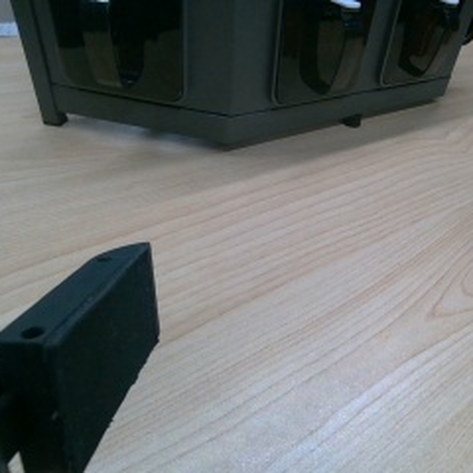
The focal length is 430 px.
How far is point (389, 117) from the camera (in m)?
0.417
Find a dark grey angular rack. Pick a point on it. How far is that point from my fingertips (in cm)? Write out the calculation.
Where the fingertips would meet: pixel (330, 265), depth ~ 11.4 cm
Dark grey angular rack: pixel (253, 60), depth ~ 28.2 cm
Ahead = object depth - fingertip depth = 28.2 - 11.4 = 16.8 cm
Right of the fingertips ~ -3.6 cm
Down from the fingertips ~ -12.5 cm
Distance = sqrt(ahead**2 + right**2 + down**2) = sqrt(16.8**2 + (-3.6)**2 + (-12.5)**2) = 21.2 cm
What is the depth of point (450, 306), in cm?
23.0
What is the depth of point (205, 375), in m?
0.180
